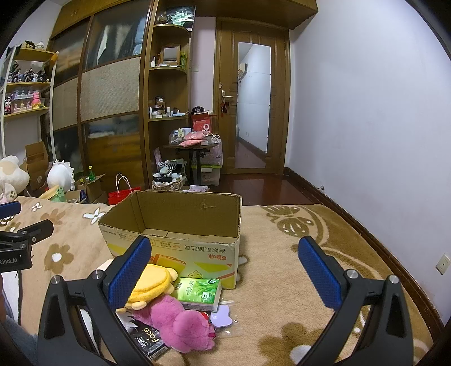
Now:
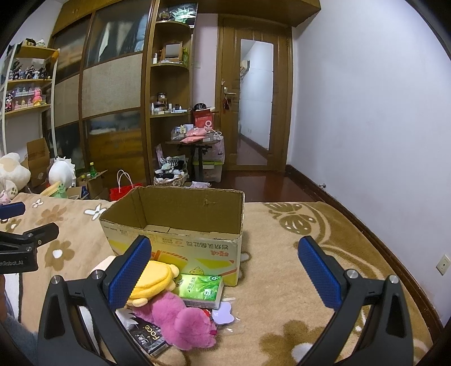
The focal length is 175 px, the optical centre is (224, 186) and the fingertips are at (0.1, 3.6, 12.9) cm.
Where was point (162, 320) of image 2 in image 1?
[160, 323]
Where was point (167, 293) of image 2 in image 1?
[165, 296]
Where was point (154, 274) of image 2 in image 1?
[153, 277]
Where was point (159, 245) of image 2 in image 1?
[157, 249]
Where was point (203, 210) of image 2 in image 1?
[201, 214]
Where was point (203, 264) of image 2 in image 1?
[201, 268]
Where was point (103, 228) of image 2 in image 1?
[102, 232]
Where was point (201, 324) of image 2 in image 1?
[199, 326]
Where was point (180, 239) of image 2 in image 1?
[178, 243]
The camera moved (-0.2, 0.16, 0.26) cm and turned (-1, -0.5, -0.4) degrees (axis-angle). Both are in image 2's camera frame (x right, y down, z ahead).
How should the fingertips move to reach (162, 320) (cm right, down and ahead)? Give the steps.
Match in image 1: (160, 323)
Lens distortion: too large to triangulate
Estimated depth: about 15.1 cm
Right of the camera: about -7.4 cm
Down from the camera: about 15.8 cm
Offset = (right, down, depth) - fingertips = (-7.4, 15.8, 15.1) - (0.1, 3.6, 12.9) = (-7.5, 12.2, 2.2) cm
Would the fingertips close on that exact spot? no
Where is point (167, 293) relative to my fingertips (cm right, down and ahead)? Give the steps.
Match in image 1: (165, 296)
Lens distortion: too large to triangulate
Estimated depth: about 18.7 cm
Right of the camera: about -7.5 cm
Down from the camera: about 13.9 cm
Offset = (right, down, depth) - fingertips = (-7.5, 13.9, 18.7) - (0.1, 3.6, 12.9) = (-7.6, 10.3, 5.8) cm
Would the fingertips close on that exact spot? no
